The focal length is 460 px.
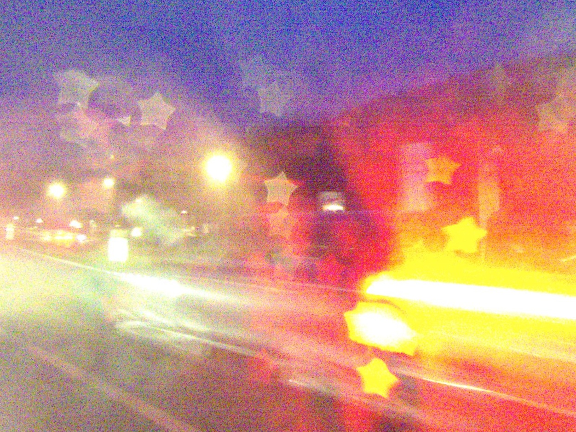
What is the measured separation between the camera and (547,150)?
236 feet

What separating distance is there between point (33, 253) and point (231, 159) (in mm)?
32774

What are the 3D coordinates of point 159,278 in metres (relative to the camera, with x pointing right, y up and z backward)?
(-3.14, -1.49, -11.47)

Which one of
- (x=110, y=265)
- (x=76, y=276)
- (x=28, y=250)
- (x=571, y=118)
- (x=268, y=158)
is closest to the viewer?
(x=76, y=276)

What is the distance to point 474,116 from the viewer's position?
7055 cm

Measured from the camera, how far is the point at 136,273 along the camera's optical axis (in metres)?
12.4

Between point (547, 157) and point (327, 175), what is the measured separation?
160 ft

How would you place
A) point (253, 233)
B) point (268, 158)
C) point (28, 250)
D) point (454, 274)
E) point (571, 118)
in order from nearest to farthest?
point (28, 250), point (454, 274), point (268, 158), point (253, 233), point (571, 118)

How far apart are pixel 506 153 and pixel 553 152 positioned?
8047 cm

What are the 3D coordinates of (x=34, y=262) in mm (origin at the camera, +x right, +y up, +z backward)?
(-8963, -1602, -16665)

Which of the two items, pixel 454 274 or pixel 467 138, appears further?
pixel 467 138

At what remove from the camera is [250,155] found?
5336 cm

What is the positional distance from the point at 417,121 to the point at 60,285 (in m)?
37.0

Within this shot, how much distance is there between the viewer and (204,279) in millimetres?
10919

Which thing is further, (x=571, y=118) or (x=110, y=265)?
(x=571, y=118)

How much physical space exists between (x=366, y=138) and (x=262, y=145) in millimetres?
10843

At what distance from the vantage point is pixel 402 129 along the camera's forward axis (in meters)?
43.3

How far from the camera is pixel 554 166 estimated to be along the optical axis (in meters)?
72.9

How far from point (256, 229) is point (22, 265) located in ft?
116

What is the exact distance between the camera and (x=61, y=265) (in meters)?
15.8

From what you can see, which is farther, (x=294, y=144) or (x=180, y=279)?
(x=294, y=144)

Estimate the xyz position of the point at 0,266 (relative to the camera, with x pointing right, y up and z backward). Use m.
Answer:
(-9.54, -1.62, -15.68)

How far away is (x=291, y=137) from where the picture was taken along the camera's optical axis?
52675 mm
